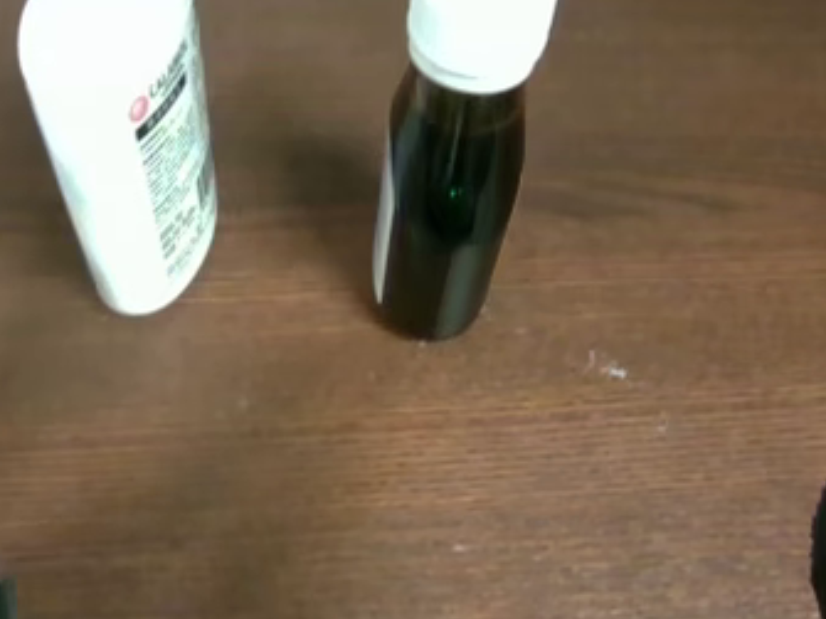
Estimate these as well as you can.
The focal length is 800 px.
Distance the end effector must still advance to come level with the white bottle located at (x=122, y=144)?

about 10.4cm

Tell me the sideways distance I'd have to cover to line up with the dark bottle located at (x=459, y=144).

right: 2.1cm

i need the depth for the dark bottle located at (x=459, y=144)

about 18.1cm

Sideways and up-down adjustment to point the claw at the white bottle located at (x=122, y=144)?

left: 5.6cm, up: 1.8cm

